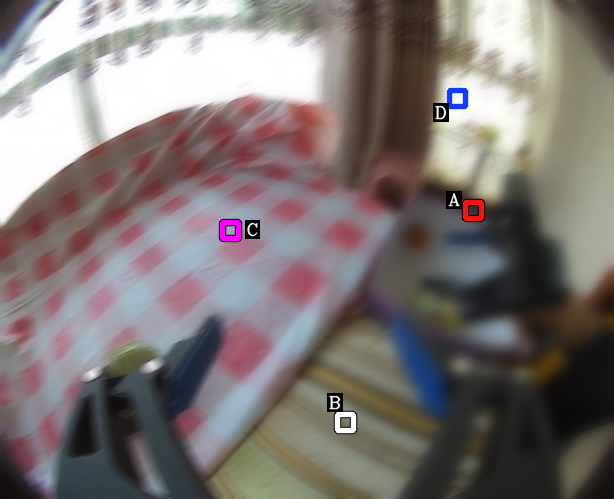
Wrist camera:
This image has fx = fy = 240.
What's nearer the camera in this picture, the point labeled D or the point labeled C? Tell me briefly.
It's the point labeled C.
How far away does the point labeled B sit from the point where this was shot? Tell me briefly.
About 16.3 cm.
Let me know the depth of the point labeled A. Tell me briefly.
About 154.7 cm from the camera.
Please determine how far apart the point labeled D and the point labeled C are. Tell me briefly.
My estimate is 191.5 cm.
